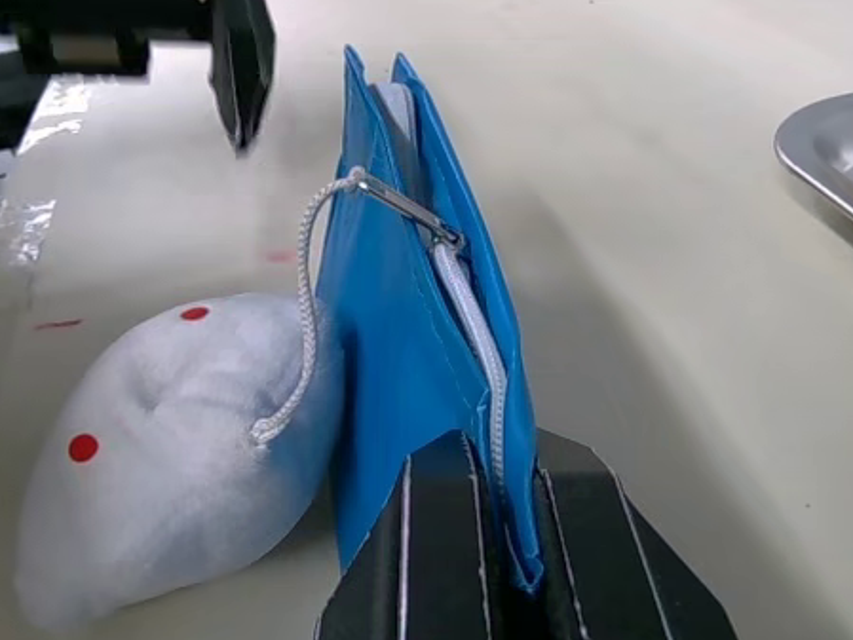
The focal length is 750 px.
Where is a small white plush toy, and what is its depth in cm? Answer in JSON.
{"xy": [187, 451], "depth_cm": 15.0}
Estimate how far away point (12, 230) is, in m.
0.311
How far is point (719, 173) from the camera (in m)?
0.285
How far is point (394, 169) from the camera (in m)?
0.148
